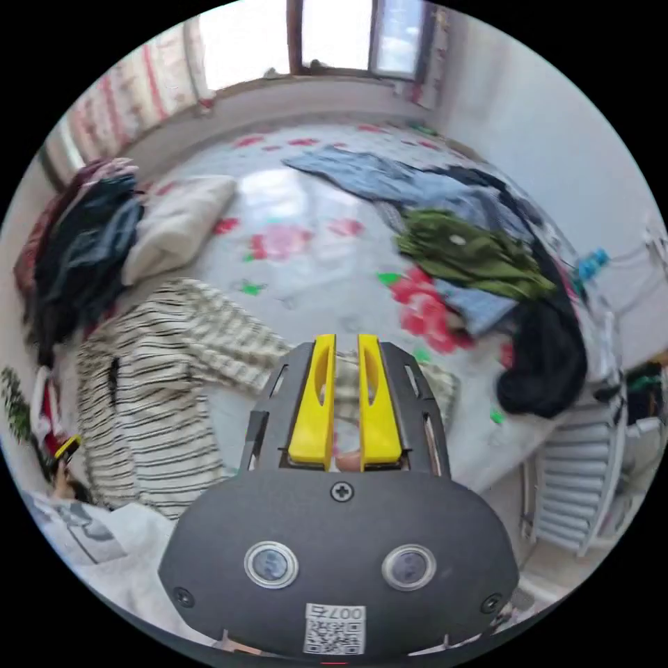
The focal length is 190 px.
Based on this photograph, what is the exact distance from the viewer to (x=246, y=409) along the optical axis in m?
0.332

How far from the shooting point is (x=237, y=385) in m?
0.347

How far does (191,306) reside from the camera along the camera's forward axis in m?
0.383

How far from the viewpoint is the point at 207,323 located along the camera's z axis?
378mm

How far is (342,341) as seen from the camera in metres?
0.376

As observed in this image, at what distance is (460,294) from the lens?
0.400 m

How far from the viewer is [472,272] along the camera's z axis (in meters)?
0.388

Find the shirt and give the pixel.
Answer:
(153,390)
